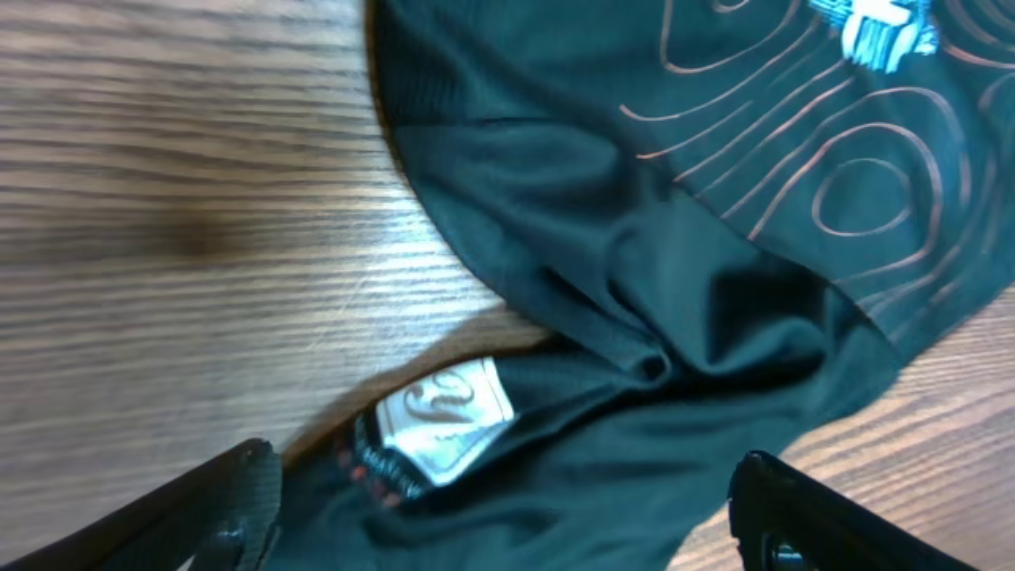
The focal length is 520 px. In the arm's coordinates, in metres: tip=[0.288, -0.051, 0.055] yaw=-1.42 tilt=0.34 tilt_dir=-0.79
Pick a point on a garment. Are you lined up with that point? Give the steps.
Garment: pixel (720, 195)
Spot straight below the gripper: (447, 346)
Offset right in the image: about 0.090 m
Offset up in the image: about 0.044 m
Image right, in the arm's axes = (cos(yaw), sin(yaw)) = (cos(-1.42), sin(-1.42)) = (0.150, -0.989)
Image up, in the arm's axes = (-sin(yaw), cos(yaw)) = (0.989, 0.150)
Move = offset right * image right + offset up * image up = 0.090 * (0.150, -0.989) + 0.044 * (0.989, 0.150) = (0.057, -0.082) m
New position = tip + move = (0.288, -0.051) + (0.057, -0.082) = (0.345, -0.133) m
Length of the move = sqrt(0.057^2 + (-0.082)^2) = 0.100 m
Lined up (within 0.02 m)? 0.100 >= 0.02, so no
